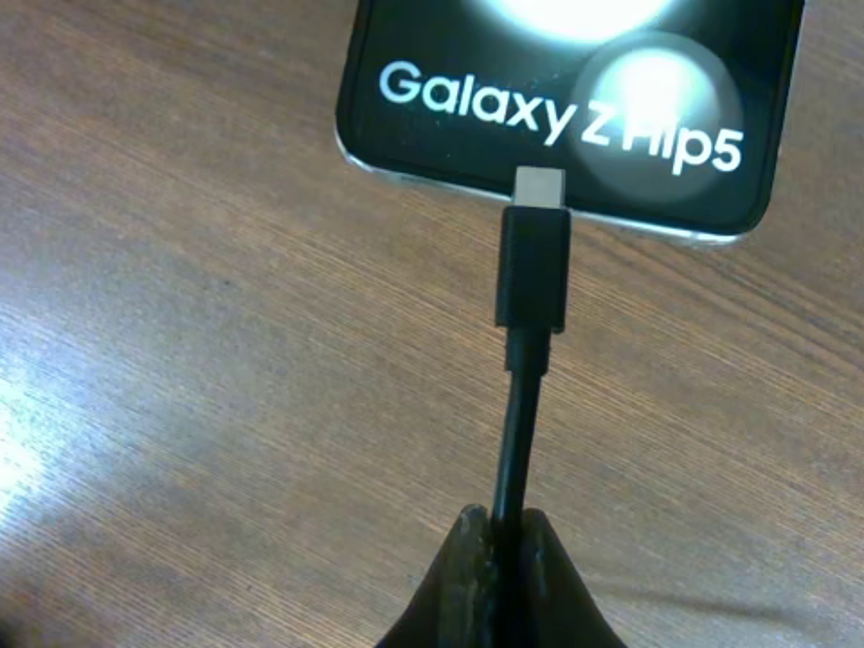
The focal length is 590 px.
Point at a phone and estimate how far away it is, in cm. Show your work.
Pixel: (618, 90)
Endpoints: (337, 120), (783, 120)
Apparent span = 783 - 337 = 446 px
Real span ~ 7.1 cm
Distance = focal length * real span / apparent span = 590 * 7.1 / 446 = 9.4 cm
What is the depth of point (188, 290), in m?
0.321
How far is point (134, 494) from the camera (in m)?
0.300
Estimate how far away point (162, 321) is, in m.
0.318
